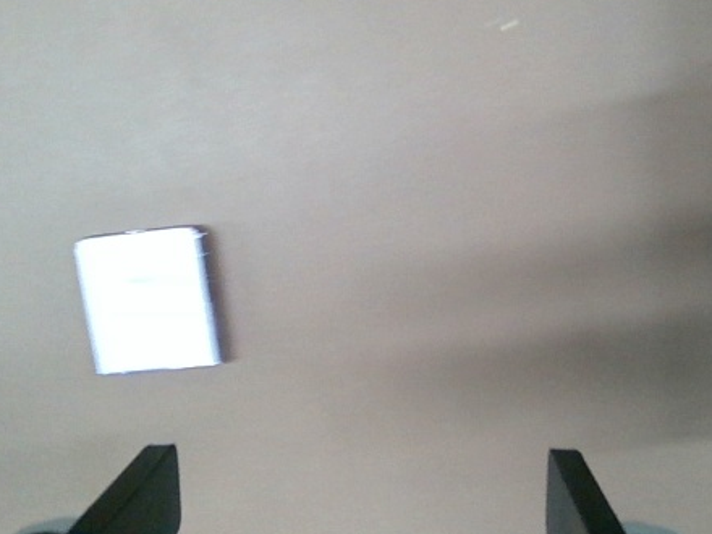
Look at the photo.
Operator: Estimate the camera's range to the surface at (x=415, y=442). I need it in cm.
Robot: Approximately 40 cm.
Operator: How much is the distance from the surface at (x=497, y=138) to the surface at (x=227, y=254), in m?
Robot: Approximately 0.18 m.
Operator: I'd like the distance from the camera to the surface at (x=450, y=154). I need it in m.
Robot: Approximately 0.37 m.
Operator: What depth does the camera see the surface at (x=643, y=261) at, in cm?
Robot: Approximately 37 cm.
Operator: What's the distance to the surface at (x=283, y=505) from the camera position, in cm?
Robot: Approximately 41 cm.
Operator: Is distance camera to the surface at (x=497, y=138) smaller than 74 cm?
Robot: Yep.
